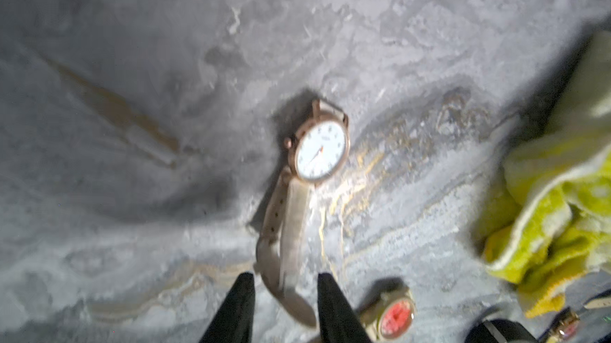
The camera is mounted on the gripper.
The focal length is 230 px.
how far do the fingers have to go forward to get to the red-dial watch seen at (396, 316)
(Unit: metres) 0.033
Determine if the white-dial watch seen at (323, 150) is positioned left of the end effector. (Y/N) N
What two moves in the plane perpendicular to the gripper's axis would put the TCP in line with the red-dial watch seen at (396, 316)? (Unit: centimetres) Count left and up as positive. -7.4, -7.5
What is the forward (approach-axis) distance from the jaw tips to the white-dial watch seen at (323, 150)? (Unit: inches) 1.3
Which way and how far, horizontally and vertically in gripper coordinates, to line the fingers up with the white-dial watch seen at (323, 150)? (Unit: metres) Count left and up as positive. -0.016, 0.042
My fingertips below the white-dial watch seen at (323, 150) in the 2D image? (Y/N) Y
